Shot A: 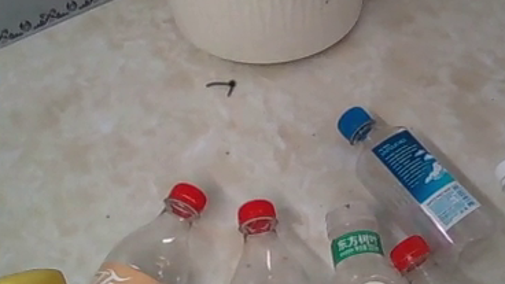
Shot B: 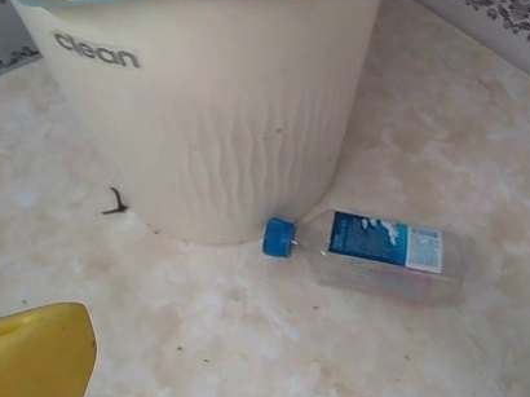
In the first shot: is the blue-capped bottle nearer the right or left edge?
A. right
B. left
A

